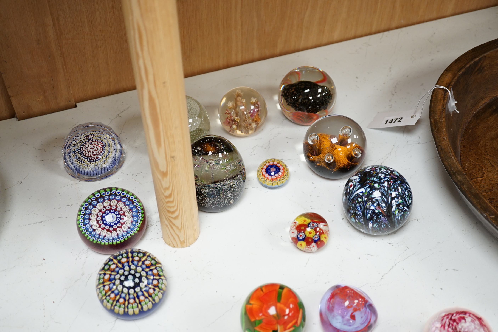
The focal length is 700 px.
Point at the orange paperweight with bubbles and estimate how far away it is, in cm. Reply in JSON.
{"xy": [334, 146], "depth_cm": 74.4}
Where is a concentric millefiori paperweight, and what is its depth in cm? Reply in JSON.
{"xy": [131, 284], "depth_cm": 64.0}
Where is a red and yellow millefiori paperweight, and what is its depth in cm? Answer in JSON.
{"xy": [309, 232], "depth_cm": 70.0}
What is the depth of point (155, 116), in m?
0.610
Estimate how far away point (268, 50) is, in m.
0.938
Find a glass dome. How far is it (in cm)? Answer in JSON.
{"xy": [217, 173], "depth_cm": 70.9}
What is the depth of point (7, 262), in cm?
69.8
